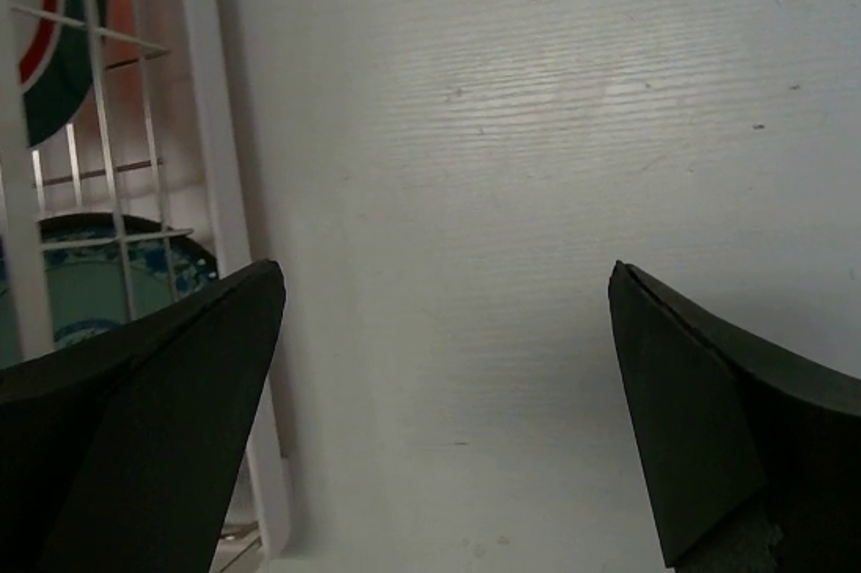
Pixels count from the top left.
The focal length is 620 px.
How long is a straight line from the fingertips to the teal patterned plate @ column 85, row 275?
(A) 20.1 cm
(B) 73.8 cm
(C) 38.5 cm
(A) 20.1 cm
